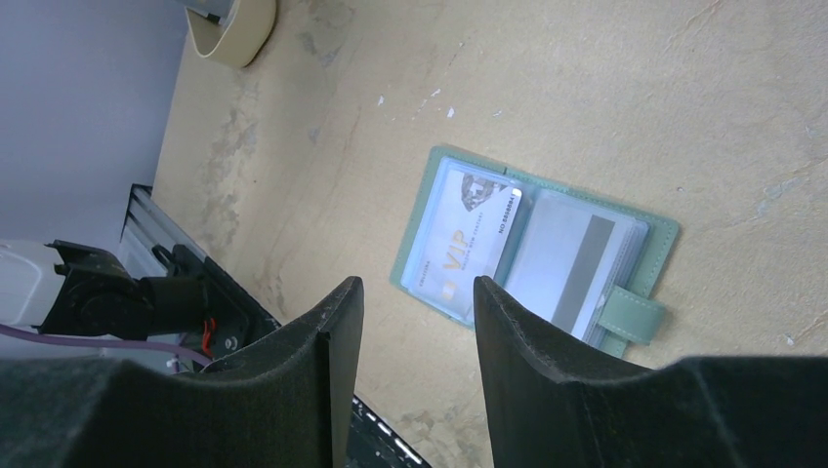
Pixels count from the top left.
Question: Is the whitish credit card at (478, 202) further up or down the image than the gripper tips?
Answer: up

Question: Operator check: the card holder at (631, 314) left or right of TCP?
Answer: right

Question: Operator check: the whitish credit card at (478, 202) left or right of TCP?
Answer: right

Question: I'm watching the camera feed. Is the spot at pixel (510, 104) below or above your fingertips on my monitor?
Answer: above

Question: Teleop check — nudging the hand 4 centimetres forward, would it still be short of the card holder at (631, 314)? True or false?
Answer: false

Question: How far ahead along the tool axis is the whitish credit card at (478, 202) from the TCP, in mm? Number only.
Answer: 102

